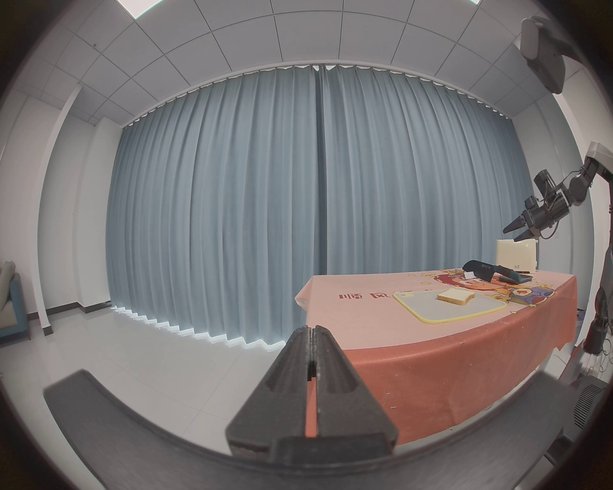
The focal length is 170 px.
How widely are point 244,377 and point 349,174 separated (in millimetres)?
1688

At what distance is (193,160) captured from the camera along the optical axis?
1.313m

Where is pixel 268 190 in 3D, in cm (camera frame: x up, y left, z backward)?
(42.7, 29.9, -126.9)

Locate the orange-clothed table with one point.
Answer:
(446, 358)

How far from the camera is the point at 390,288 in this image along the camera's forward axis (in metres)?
0.500

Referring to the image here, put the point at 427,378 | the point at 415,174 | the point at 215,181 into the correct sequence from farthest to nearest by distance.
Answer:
the point at 215,181
the point at 415,174
the point at 427,378

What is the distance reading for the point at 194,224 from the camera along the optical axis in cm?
133.1

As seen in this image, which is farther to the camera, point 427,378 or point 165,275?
point 165,275

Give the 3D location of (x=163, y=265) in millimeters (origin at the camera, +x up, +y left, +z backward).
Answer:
(-211, 1446, -1356)

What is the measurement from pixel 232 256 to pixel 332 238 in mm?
835

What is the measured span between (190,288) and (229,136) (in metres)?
1.468

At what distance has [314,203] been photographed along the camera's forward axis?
1226 mm

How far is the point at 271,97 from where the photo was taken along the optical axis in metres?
1.262

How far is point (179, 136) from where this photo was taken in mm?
1332

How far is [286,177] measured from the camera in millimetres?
1256

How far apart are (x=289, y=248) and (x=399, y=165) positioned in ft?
3.759

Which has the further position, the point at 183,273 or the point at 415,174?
the point at 183,273

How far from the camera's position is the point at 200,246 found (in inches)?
52.55
